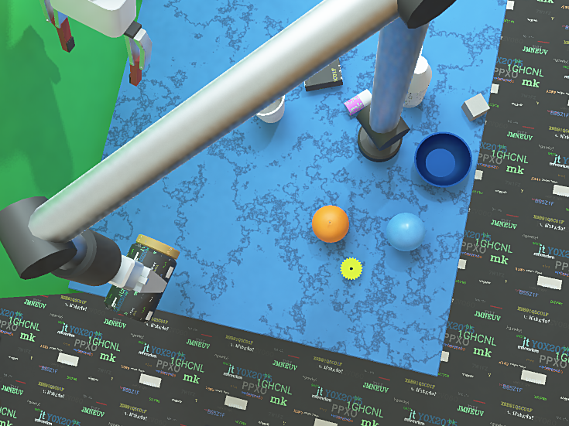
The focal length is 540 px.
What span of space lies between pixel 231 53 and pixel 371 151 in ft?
1.105

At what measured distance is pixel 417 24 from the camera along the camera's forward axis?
0.446 metres

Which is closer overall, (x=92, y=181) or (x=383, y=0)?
(x=383, y=0)

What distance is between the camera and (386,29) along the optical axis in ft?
1.662

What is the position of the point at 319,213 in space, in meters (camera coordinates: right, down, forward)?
(0.060, 0.001, 0.942)

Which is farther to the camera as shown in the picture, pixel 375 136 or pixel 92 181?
pixel 375 136

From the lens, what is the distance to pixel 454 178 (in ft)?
3.144

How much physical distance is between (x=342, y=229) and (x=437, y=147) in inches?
9.15

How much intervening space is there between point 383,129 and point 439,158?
19.9 cm

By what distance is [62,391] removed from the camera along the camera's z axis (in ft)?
5.834

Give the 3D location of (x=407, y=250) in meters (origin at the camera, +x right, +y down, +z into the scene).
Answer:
(0.211, 0.065, 0.930)

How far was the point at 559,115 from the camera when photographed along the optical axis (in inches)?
66.47

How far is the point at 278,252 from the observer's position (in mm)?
995

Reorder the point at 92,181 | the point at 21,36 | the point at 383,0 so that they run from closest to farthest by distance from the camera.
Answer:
the point at 383,0 < the point at 92,181 < the point at 21,36

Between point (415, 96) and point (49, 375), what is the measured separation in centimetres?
150.1

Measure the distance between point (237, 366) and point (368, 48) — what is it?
1.104 meters

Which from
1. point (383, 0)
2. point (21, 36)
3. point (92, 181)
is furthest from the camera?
point (21, 36)

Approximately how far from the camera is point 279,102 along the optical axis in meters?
1.023

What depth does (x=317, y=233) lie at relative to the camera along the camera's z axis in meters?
0.944

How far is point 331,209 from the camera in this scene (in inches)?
36.94

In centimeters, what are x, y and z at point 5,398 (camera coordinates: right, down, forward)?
(-91.3, 60.7, 179.8)

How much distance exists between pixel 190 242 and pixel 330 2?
0.657m
